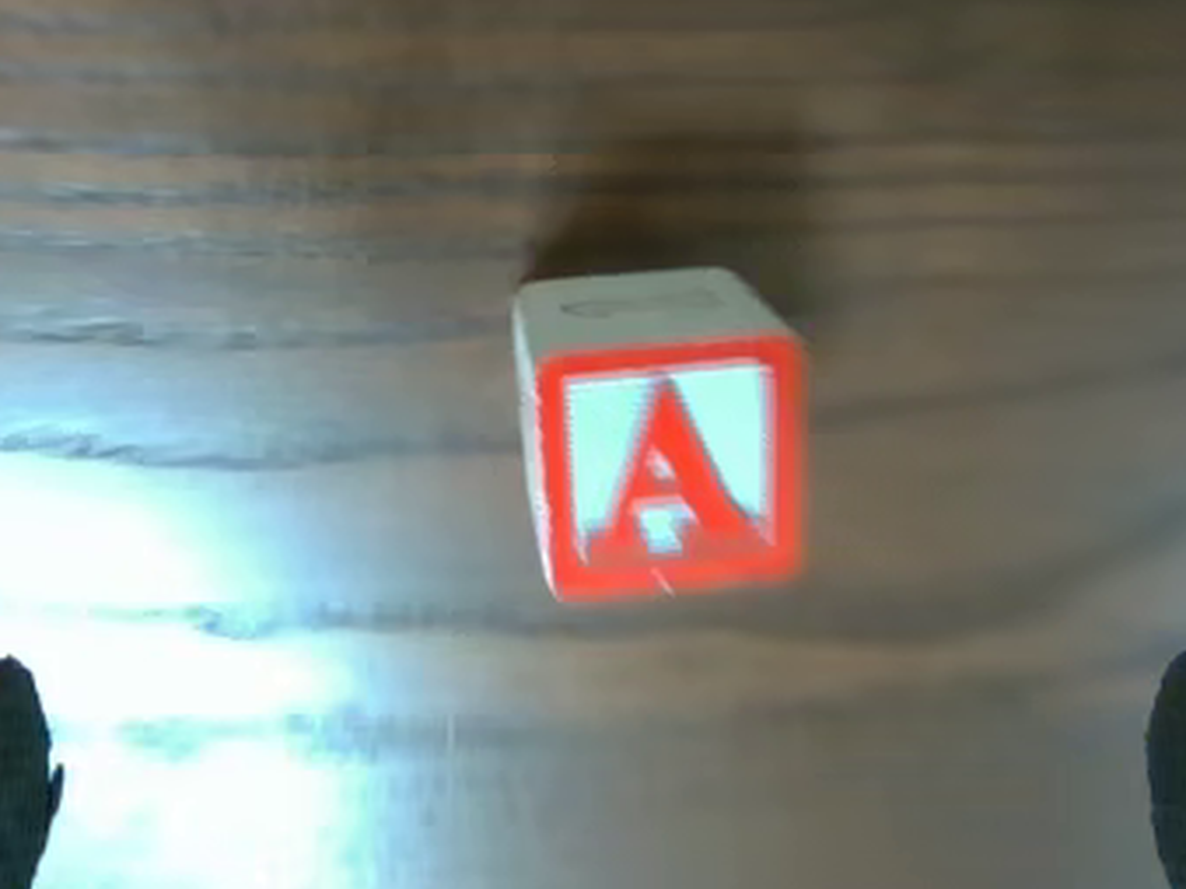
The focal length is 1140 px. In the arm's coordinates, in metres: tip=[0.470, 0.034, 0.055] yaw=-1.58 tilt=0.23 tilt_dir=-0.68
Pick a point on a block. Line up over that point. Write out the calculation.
Block: pixel (655, 355)
Going straight down, the gripper lands at: (536, 562)
Error right in the picture ≈ 0.014 m
Error up in the picture ≈ 0.024 m
Picture right, in the arm's axes = (cos(yaw), sin(yaw)) = (cos(-1.58), sin(-1.58)) = (-0.009, -1.000)
Picture up, in the arm's axes = (-sin(yaw), cos(yaw)) = (1.000, -0.009)
Move = error right · picture right + error up · picture up = 0.014 · (-0.009, -1.000) + 0.024 · (1.000, -0.009) = (0.024, -0.014) m
Goal = tip + move = (0.470, 0.034) + (0.024, -0.014) = (0.494, 0.020) m
Length of the move = √(0.024² + (-0.014)²) = 0.028 m
Lined up before the move (within 0.02 m)? 0.028 ≥ 0.02, so no
